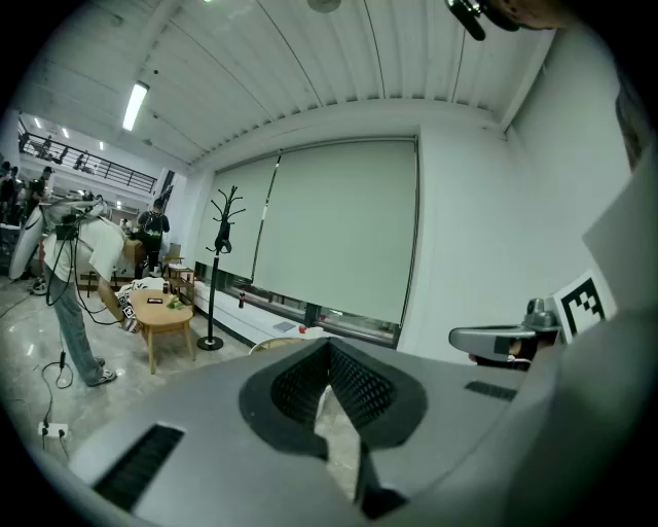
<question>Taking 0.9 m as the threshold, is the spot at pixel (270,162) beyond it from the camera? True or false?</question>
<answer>True.</answer>
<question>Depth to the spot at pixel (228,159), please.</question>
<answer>About 2.09 m.</answer>
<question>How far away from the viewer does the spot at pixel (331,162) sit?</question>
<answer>About 1.58 m.</answer>
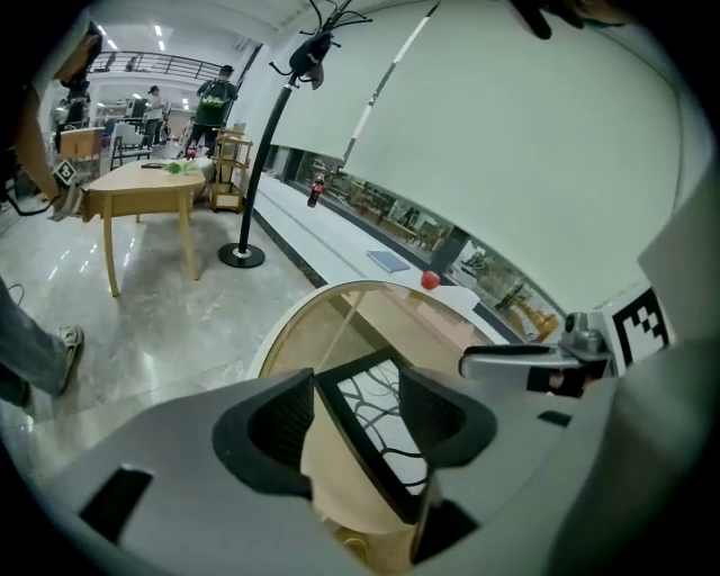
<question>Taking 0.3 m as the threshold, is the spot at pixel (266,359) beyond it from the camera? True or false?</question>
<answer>False.</answer>
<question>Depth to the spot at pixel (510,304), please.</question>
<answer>About 0.71 m.</answer>
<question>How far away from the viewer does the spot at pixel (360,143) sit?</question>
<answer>About 0.85 m.</answer>
